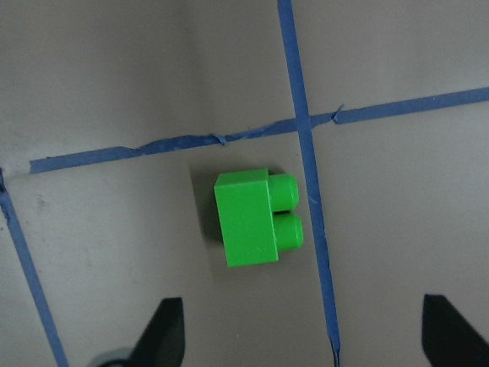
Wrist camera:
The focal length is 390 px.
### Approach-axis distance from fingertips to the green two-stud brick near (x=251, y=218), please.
115 mm

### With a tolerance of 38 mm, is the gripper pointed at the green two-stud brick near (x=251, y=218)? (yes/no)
yes

